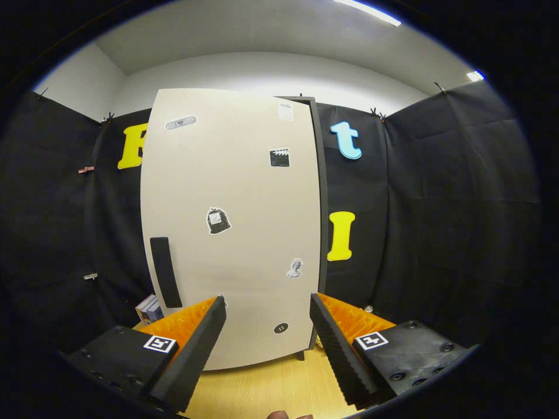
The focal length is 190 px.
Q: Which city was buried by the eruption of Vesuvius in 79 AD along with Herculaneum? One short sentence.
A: Pompeii was buried along with Herculaneum.
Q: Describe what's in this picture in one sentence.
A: A wide-angle view past two gripper fingers shows a pale cabinet door with stickers and a dark handle, in front of black cloth with yellow and blue letters on it.
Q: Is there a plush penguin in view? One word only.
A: No
Q: Given point (377,121) and the shoe cabinet door @ (233,227), return the one closer to the camera.
A: the shoe cabinet door @ (233,227)
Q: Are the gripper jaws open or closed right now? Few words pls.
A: Open, with a gap between them
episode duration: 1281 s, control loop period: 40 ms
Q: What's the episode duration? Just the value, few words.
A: 1281 s
Q: distance from camera to the dark vertical handle @ (165,272)?
A: 10 in
